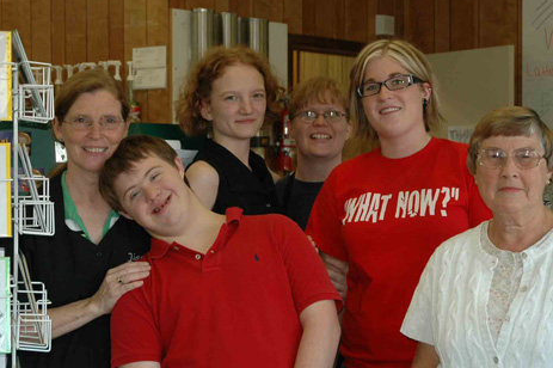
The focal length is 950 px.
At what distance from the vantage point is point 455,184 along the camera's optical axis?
2.31 metres

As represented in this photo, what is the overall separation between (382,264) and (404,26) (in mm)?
4678

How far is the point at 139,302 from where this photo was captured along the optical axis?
2049 millimetres

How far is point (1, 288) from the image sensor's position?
71.4 inches

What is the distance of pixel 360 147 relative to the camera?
3.02 m

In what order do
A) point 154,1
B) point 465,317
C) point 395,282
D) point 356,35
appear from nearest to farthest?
point 465,317 → point 395,282 → point 154,1 → point 356,35

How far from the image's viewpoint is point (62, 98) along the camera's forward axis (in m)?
2.35

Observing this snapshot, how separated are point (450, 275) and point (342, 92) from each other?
1207mm

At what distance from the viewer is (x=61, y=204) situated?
2226 mm

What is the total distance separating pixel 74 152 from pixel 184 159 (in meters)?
1.22

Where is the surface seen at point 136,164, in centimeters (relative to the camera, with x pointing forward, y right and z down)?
(207, -31, -4)

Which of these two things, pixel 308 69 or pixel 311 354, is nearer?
pixel 311 354

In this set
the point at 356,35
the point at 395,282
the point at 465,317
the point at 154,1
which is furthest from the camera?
the point at 356,35

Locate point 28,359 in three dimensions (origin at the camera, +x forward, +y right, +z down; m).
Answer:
(2.20, -0.58, 0.41)

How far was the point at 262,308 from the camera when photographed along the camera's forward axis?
6.62 feet

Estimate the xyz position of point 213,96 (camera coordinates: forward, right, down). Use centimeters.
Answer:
(281, -19, -26)

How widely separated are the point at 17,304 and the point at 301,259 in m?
0.61

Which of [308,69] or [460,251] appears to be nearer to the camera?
[460,251]

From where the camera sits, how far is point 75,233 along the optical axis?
221 cm

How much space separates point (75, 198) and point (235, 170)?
0.60 m

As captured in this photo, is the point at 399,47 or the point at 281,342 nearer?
the point at 281,342

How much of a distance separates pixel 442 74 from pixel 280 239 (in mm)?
4665

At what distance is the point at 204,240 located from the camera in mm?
2086
